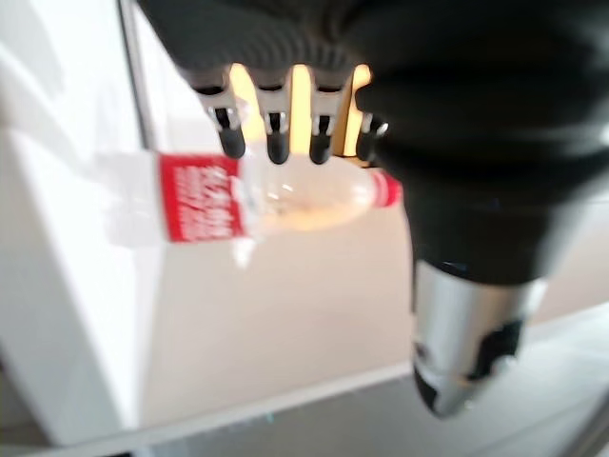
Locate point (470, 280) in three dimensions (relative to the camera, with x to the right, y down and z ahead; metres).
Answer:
(0.040, 0.009, 0.075)

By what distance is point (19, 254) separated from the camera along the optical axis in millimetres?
120

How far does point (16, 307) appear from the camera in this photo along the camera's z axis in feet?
0.42

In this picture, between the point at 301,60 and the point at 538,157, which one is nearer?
the point at 538,157

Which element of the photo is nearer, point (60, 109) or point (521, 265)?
point (521, 265)

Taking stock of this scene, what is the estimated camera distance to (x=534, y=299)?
7.6 cm

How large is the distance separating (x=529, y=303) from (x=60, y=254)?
173mm

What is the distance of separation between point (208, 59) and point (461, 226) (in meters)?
0.08

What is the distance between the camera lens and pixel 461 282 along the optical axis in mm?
77

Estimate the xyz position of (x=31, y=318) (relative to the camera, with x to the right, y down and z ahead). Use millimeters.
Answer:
(-127, 33, 135)

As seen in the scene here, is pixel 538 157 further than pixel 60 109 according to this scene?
No

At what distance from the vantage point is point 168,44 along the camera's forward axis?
76 millimetres

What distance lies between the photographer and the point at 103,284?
0.571 feet

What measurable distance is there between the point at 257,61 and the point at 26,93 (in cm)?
9.8

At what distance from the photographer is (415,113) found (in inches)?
2.28

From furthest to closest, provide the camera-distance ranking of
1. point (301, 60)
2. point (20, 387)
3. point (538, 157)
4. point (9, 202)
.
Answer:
point (20, 387) → point (9, 202) → point (301, 60) → point (538, 157)

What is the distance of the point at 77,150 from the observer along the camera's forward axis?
0.15 meters

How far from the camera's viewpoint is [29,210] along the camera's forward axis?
11.5 cm

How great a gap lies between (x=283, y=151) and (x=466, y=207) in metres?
0.12

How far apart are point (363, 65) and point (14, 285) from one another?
0.16m

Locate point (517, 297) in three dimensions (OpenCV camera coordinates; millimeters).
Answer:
(51, 13, 74)

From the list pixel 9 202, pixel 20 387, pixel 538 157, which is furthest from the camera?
pixel 20 387

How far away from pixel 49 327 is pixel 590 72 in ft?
0.67
